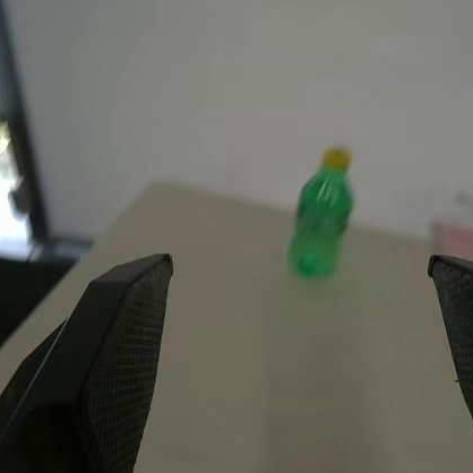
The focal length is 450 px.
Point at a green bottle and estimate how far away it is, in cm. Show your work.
Location: (323, 215)
Edges: (307, 276), (339, 147)
Apparent size = √((339 - 307)² + (276 - 147)²) = 133 px
Actual size ≈ 16.3 cm
Depth = focal length × actual size / apparent size = 450 × 16.3 / 133 = 55.2 cm
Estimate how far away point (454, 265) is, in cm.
9.6
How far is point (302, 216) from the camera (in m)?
0.534
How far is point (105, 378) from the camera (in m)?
0.065
